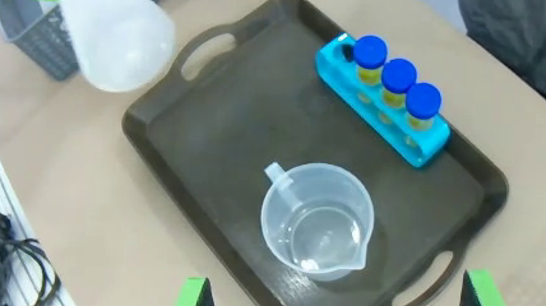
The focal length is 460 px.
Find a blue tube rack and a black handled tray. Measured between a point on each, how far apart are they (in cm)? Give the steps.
Blue tube rack: pixel (337, 70), depth ≈ 50.8 cm
Black handled tray: pixel (258, 106), depth ≈ 55.7 cm
Difference in the image plane ≈ 10.2 cm
Depth difference = 55.7 − 50.8 = 4.9 cm
Total distance = √(difference in the image plane² + depth difference²) = √(10.2² + 4.9²) = 11.3 cm
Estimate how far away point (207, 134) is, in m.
0.547
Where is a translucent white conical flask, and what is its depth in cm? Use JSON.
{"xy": [121, 35], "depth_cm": 30.3}
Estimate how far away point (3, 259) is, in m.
0.617
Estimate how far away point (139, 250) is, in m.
0.503
